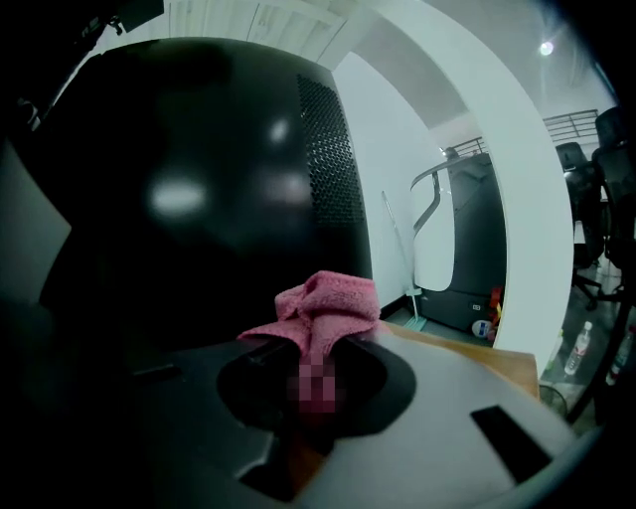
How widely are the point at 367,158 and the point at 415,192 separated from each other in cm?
49.7

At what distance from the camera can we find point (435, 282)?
84.5cm

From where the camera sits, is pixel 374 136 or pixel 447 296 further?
pixel 374 136

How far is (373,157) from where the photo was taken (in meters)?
1.170

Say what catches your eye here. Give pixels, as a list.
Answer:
- cloth (327, 304)

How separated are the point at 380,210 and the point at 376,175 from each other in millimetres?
316

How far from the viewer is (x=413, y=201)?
996mm

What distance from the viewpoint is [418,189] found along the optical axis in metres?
0.930

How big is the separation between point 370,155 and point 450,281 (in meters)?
1.170

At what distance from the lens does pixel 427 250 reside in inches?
35.55

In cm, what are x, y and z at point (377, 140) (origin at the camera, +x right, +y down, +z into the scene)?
(60.2, -108.8, 123.3)

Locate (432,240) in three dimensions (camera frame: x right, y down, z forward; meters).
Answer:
(0.784, -0.072, 0.863)

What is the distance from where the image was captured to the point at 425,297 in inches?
35.51

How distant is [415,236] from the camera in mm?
1007

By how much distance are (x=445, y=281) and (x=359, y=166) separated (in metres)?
1.049

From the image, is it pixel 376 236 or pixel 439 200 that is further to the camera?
pixel 376 236

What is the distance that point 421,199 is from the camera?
92.1 cm
